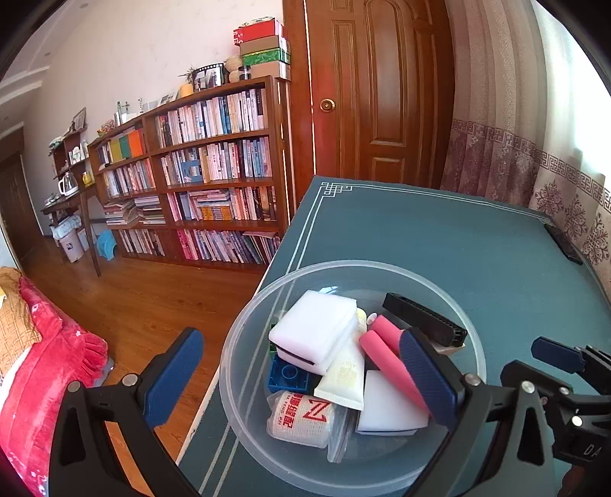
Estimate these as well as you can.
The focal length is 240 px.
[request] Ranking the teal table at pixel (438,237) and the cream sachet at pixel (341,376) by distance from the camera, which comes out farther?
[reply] the teal table
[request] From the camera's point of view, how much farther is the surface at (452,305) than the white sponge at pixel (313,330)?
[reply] 2.9 centimetres
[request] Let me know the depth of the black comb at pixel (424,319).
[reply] 17.5 centimetres
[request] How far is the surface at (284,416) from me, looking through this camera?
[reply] 12.9 centimetres
